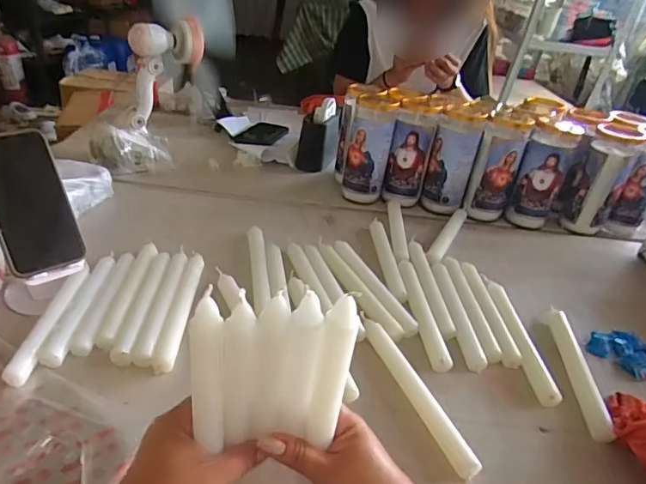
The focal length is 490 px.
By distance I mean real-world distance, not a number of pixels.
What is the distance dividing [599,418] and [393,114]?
1.847 feet

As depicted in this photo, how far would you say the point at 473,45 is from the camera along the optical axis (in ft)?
5.143

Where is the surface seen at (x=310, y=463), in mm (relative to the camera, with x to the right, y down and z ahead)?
(-9, 159, 354)

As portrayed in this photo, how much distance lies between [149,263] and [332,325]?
0.403m

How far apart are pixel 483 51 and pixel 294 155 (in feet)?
2.859

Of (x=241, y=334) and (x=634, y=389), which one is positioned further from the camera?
(x=634, y=389)

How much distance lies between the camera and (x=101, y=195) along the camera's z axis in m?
0.796

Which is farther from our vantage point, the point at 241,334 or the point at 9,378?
the point at 9,378

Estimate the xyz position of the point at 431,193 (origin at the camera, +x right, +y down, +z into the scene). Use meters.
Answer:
(0.198, -0.090, 0.929)

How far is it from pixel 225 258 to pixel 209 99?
633mm

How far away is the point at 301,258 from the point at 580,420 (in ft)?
1.238

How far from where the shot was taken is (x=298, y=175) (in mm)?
1029

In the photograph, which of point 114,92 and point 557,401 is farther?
point 114,92

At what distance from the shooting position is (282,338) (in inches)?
12.37

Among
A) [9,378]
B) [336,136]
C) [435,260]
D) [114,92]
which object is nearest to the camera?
[9,378]

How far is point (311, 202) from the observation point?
3.026 ft

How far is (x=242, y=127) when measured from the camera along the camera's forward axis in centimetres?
121.2

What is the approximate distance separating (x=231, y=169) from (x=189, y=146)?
13.9 cm

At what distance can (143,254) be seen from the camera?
2.177ft

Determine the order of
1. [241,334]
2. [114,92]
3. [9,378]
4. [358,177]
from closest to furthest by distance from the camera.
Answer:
[241,334], [9,378], [358,177], [114,92]

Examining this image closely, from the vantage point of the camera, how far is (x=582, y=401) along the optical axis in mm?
556

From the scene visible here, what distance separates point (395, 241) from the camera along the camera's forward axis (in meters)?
0.788

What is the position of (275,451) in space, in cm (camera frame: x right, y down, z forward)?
(-3.5, 15.1, 35.4)
